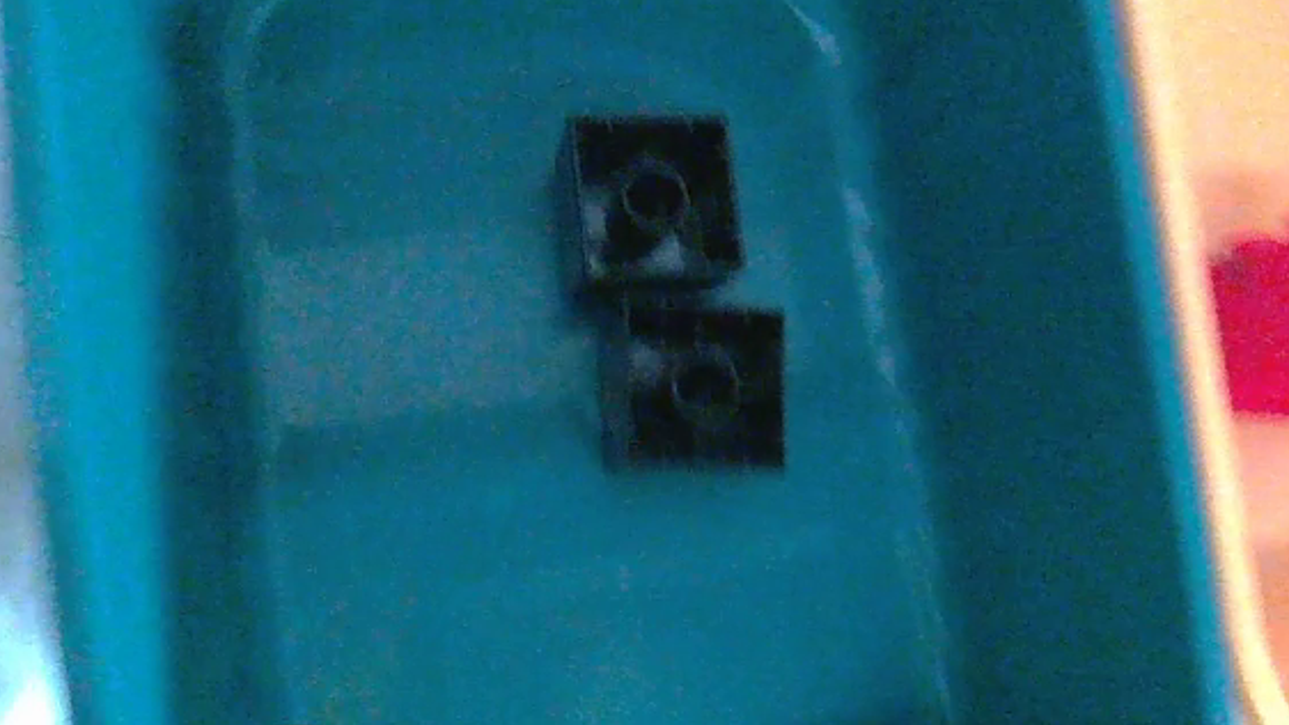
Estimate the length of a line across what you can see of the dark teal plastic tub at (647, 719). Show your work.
Actual size: about 16.4 cm
Edge pixels: (44, 445), (1186, 445)
Size in pixels = 1186 - 44 = 1142 px
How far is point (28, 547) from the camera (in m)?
0.159
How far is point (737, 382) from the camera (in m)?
0.172
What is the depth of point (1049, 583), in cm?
17.1
